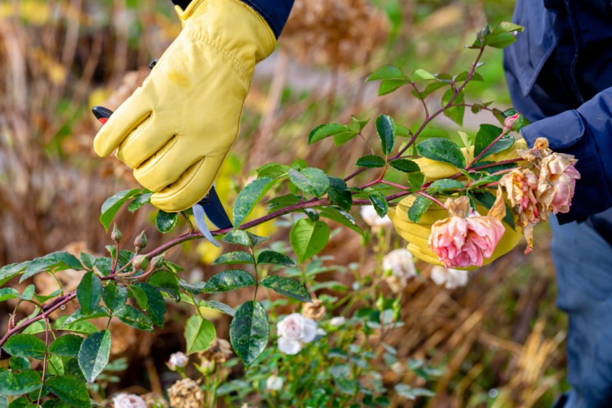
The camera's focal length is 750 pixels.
| the wilted rose at <465, 235> measured width | 6.7cm. |
| the yellow leather glove at <425, 230> measured width | 10.2cm. |
| camera range to the pruning shears | 82.3cm. |
| the white rose flower at <295, 333> width (real) | 5.1cm. |
